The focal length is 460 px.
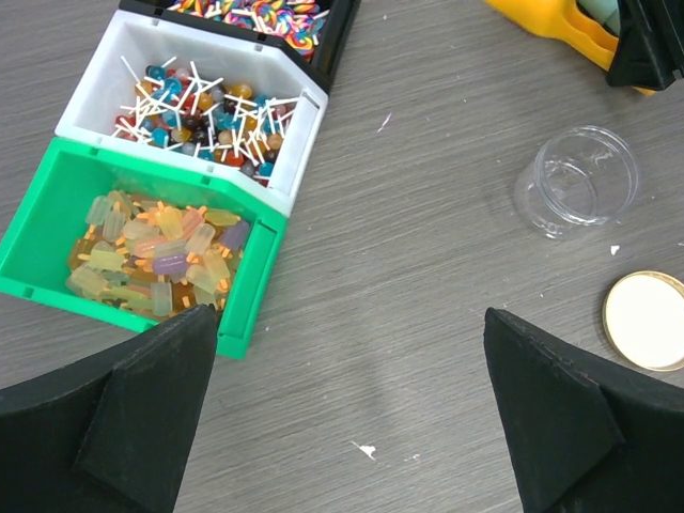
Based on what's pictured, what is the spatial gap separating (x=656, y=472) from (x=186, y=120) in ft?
1.31

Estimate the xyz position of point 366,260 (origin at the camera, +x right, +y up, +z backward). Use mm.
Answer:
(21, -3, -405)

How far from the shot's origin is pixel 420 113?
443 mm

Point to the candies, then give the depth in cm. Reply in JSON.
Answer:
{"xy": [155, 262], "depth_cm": 36.8}

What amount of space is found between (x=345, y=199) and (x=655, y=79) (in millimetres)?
287

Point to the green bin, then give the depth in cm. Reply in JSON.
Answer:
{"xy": [21, 268], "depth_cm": 33.8}

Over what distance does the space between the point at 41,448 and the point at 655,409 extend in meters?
0.09

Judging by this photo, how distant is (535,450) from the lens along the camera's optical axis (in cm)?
10.6

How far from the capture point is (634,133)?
43.7 cm

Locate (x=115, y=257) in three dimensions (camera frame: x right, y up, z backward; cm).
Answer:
(-18.2, 0.0, -37.6)

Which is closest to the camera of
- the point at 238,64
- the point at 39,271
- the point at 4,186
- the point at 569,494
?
the point at 569,494

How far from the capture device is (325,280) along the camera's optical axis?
0.40 metres

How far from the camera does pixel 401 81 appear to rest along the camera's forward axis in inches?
17.81

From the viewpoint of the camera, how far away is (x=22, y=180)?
426 millimetres

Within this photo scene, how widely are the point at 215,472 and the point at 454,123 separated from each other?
0.37 meters

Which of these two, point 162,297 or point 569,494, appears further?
point 162,297

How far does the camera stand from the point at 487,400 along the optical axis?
1.225ft

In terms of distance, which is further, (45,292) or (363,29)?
(363,29)

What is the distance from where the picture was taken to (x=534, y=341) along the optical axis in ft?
0.36
